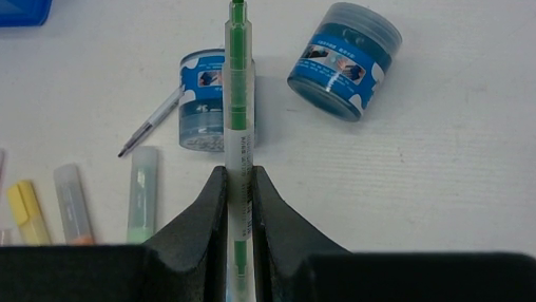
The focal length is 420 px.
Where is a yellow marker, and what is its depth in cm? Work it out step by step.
Position in the image: (21, 196)
Edge pixels: (14, 219), (40, 211)
Size in the image = √((40 - 14)² + (219 - 211)²) = 27 px
Physical size ≈ 2.5 cm
Depth = focal length × physical size / size in the image = 420 × 2.5 / 27 = 38.9 cm
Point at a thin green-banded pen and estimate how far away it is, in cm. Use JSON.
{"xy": [237, 70], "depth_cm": 12.4}
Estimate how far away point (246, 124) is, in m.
0.131
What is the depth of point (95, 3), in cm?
45.5
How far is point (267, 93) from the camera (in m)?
0.372
